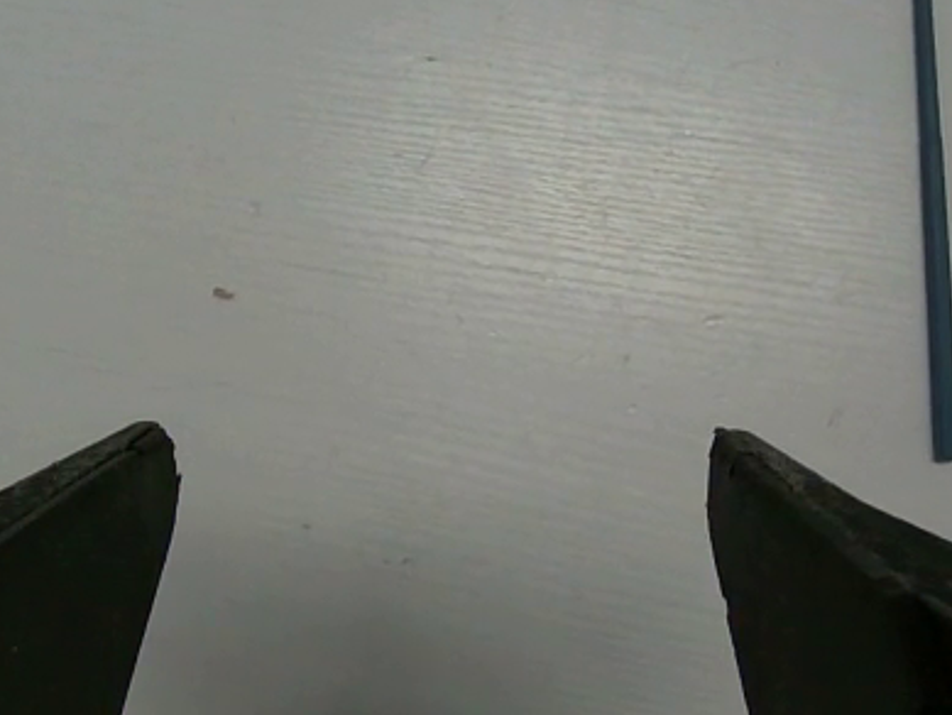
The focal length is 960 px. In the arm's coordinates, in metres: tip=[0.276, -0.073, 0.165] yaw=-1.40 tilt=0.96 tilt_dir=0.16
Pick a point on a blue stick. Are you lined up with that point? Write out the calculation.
Blue stick: pixel (933, 162)
Going straight down, the gripper lands at: (454, 432)
Error right in the picture ≈ 0.153 m
Error up in the picture ≈ 0.085 m
Picture right, in the arm's axes = (cos(yaw), sin(yaw)) = (cos(-1.40), sin(-1.40)) = (0.170, -0.985)
Picture up, in the arm's axes = (-sin(yaw), cos(yaw)) = (0.985, 0.170)
Move = error right × picture right + error up × picture up = 0.153 × (0.170, -0.985) + 0.085 × (0.985, 0.170) = (0.110, -0.136) m
Goal = tip + move = (0.276, -0.073) + (0.110, -0.136) = (0.386, -0.209) m
Distance to move = √(0.110² + (-0.136)²) = 0.175 m
Lined up (within 0.02 m)? 0.175 ≥ 0.02, so no
